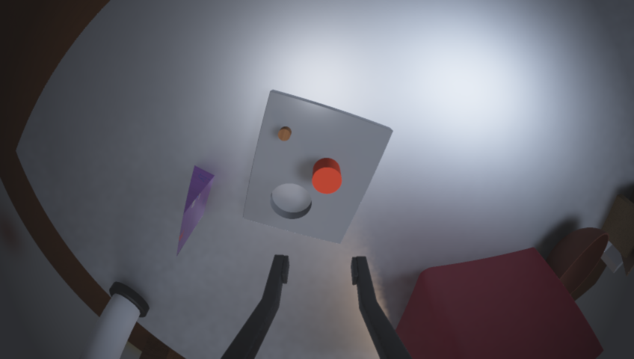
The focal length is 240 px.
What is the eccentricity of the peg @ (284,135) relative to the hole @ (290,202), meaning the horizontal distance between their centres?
6.2 cm
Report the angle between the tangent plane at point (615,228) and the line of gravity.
0 degrees
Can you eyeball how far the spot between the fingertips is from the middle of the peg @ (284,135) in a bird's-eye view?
6.0 cm
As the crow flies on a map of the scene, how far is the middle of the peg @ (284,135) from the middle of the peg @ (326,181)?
4.4 cm
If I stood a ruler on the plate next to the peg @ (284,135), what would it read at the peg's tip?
0.8 cm
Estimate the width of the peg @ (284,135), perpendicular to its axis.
0.9 cm
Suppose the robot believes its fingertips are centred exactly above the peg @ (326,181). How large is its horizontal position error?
2.3 cm
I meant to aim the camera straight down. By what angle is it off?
27 degrees
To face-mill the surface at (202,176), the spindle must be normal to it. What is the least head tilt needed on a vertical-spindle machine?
90 degrees
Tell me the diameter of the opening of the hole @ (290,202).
3.6 cm
